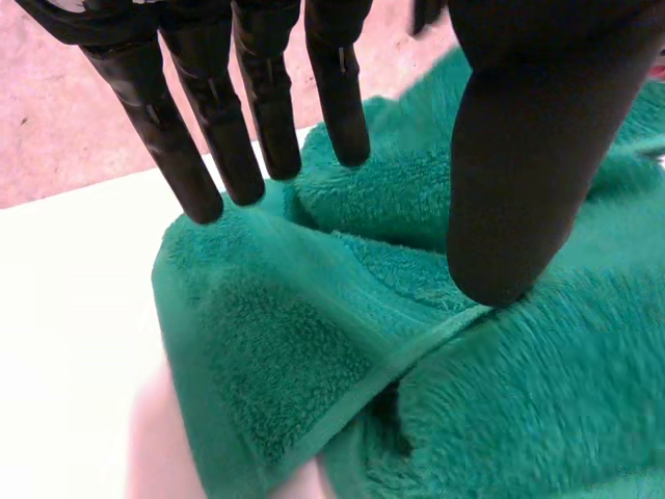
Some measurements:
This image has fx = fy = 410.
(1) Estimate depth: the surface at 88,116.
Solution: ~0.553 m.
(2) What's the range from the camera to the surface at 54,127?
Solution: ~0.537 m.
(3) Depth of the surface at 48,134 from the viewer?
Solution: ~0.537 m.
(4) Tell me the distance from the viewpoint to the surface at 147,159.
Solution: ~0.606 m.
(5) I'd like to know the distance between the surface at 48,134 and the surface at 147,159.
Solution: ~0.123 m.
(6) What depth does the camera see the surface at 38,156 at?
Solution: ~0.539 m.
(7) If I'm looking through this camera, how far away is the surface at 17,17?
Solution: ~0.484 m.
